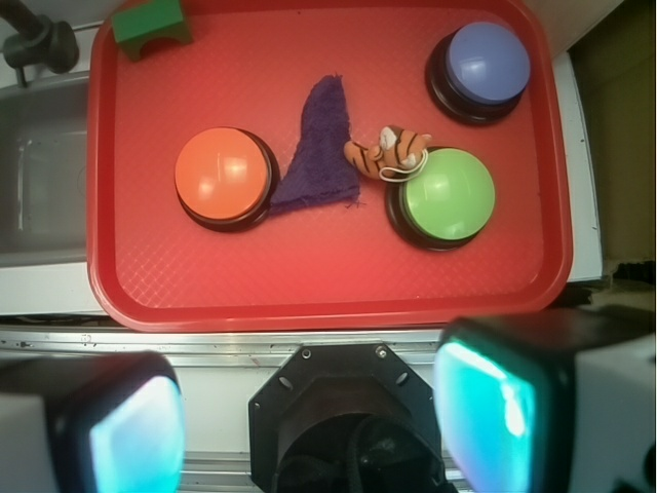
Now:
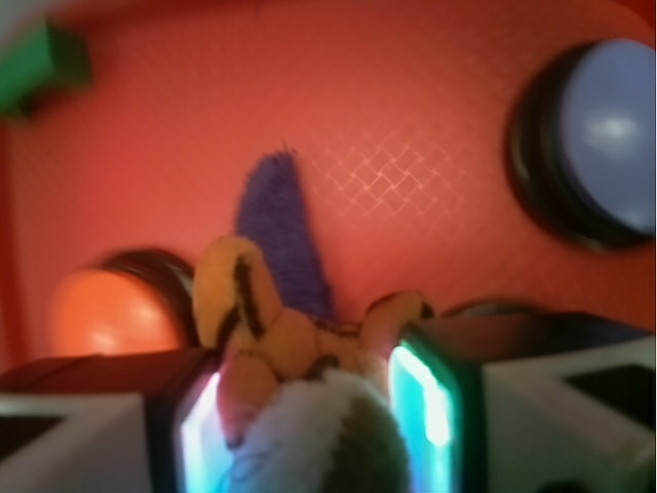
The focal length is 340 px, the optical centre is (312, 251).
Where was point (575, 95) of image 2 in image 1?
[456, 53]
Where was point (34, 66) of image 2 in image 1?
[164, 19]
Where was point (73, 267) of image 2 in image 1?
[169, 155]
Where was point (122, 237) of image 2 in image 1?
[212, 132]
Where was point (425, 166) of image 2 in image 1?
[391, 92]
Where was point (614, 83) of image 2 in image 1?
[472, 48]
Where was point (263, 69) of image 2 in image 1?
[304, 41]
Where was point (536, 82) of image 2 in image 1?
[440, 54]
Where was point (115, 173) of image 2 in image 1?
[207, 94]
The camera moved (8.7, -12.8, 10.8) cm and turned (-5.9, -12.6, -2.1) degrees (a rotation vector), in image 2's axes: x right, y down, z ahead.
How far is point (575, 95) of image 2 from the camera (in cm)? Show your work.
Match in image 1: (456, 53)
Lens distortion: too large to triangulate
Depth by eye ≈ 11.2 cm
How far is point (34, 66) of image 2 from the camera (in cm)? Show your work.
Match in image 1: (164, 19)
Lens distortion: too large to triangulate
Depth by eye ≈ 15.8 cm
